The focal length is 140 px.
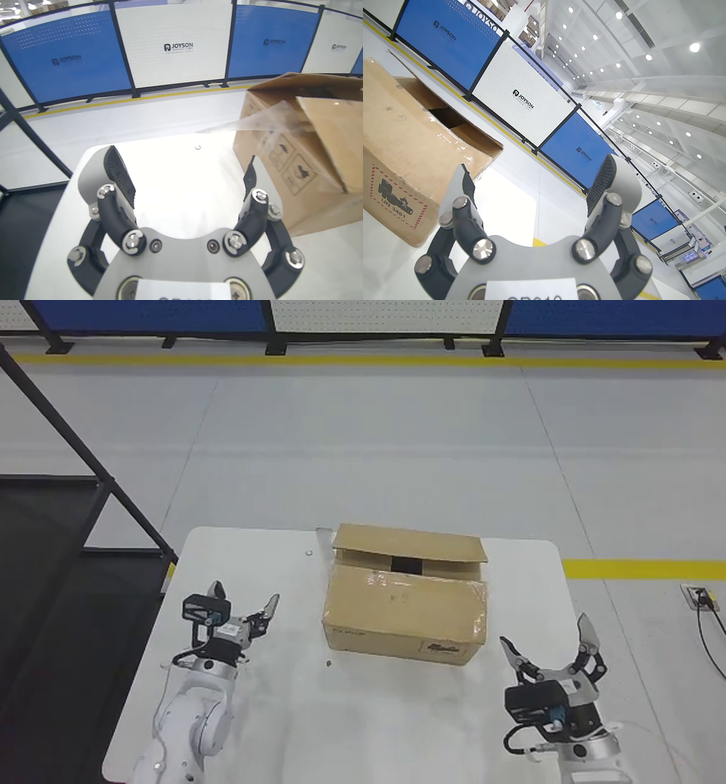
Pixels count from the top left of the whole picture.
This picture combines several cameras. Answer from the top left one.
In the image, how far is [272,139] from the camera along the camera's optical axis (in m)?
0.203

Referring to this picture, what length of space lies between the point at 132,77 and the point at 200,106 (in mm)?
1110

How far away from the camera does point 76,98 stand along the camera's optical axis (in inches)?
80.16

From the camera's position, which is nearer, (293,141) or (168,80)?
(293,141)

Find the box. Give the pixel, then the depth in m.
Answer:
(301,159), 0.153 m

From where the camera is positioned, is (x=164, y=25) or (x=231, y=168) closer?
(x=231, y=168)

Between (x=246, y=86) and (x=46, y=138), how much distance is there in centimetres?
289.6

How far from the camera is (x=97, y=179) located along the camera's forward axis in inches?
3.13

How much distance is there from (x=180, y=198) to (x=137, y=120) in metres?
1.575

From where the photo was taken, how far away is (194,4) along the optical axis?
1.539 m

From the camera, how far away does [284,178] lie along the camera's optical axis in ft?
0.606

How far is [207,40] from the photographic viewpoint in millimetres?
1826

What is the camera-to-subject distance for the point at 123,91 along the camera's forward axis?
2.093m

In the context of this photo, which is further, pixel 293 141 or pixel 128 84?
pixel 128 84

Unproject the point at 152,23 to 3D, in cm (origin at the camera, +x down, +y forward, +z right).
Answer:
(-156.4, 160.8, -36.8)

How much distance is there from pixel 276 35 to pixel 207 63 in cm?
109.0

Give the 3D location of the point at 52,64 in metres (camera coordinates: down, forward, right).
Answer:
(-1.115, 1.683, -1.694)

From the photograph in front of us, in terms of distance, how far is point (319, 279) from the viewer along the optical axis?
0.168 m
